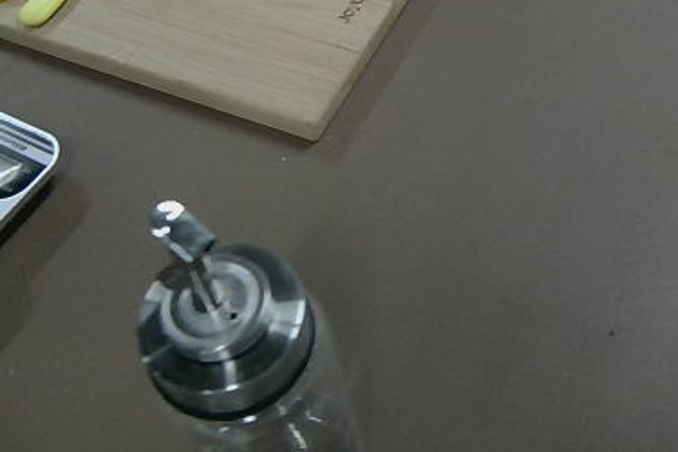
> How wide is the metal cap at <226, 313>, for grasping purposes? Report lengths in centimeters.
Roughly 5.2 cm.
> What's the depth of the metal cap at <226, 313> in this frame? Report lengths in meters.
About 0.243 m from the camera.
